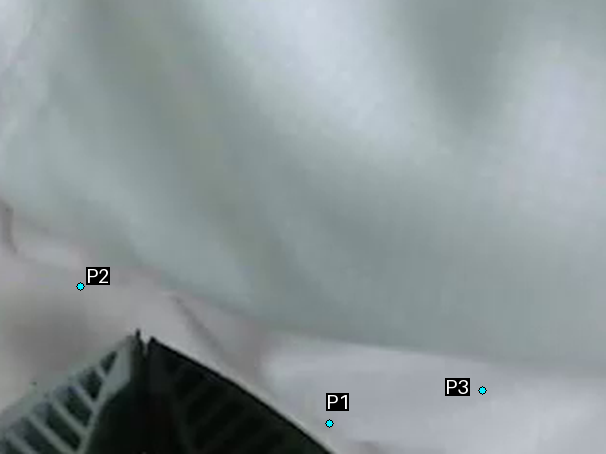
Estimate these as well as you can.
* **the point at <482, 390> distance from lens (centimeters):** 13.8
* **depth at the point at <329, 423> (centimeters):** 14.1
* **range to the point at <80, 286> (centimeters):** 14.9
